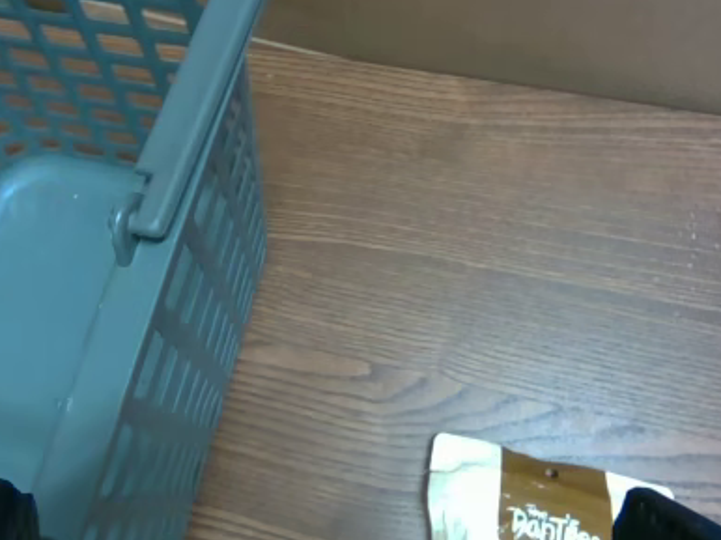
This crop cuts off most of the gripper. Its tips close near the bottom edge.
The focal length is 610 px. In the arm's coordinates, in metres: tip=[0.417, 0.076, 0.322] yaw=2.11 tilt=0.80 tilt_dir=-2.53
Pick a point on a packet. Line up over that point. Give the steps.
Packet: at (522, 509)
Where the gripper would land: (348, 517)
Gap right in the image ≈ 0.107 m
Gap up in the image ≈ 0.006 m
Image right, in the arm's axes = (cos(yaw), sin(yaw)) = (cos(2.11), sin(2.11)) = (-0.513, 0.858)
Image up, in the arm's axes = (-sin(yaw), cos(yaw)) = (-0.858, -0.513)
Move = gap right * image right + gap up * image up = 0.107 * (-0.513, 0.858) + 0.006 * (-0.858, -0.513) = (-0.060, 0.089) m
New position = tip + move = (0.417, 0.076) + (-0.060, 0.089) = (0.357, 0.165) m
Distance to move = sqrt((-0.060)^2 + 0.089^2) = 0.107 m
Lined up to begin with (within 0.02 m)? 0.107 >= 0.02, so no
